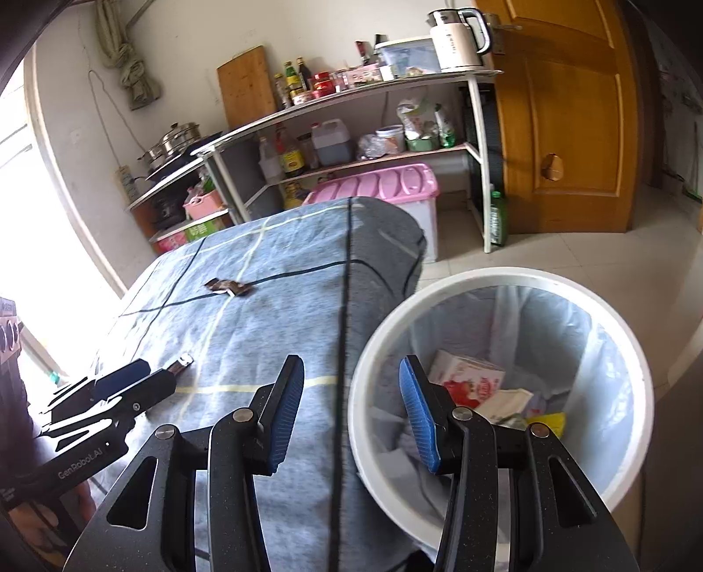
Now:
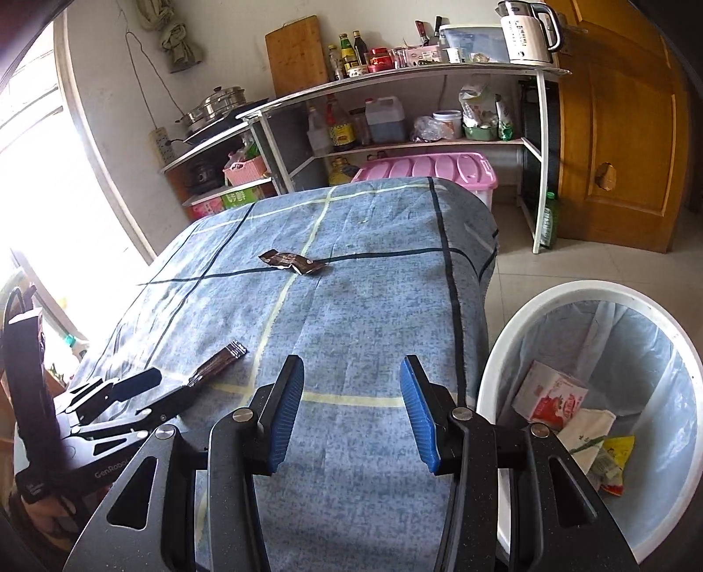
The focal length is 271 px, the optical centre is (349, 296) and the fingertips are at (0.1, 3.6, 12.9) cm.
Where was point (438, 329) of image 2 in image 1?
[327, 327]
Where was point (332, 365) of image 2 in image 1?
[248, 363]
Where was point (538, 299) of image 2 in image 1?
[422, 292]
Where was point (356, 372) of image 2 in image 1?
[265, 366]
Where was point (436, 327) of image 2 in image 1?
[325, 326]
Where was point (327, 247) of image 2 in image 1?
[255, 272]
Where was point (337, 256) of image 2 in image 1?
[261, 278]
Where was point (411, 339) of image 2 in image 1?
[305, 337]
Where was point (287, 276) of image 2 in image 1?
[225, 299]
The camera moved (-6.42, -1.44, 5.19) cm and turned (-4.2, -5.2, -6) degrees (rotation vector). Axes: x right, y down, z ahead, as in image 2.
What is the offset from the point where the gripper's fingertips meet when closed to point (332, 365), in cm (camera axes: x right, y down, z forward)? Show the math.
Match in image 1: (248, 363)
Lens distortion: too large to triangulate
Depth ≈ 19.3 cm
Right of the camera ≈ -1.2 cm
Down from the camera ≈ 5.1 cm
Offset = (right, down, depth) - fingertips = (-1.2, 5.1, 19.3) - (0.1, 3.6, 12.9) = (-1.3, 1.5, 6.4) cm
Would closing now pinch that exact spot? no
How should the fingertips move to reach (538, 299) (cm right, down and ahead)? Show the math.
Match in image 1: (422, 292)
Lens distortion: too large to triangulate
Depth ≈ 17.9 cm
Right of the camera ≈ 15.2 cm
Down from the camera ≈ 0.3 cm
Offset = (right, down, depth) - fingertips = (15.2, 0.3, 17.9) - (0.1, 3.6, 12.9) = (15.1, -3.3, 5.0) cm
Would closing now pinch that exact spot? no
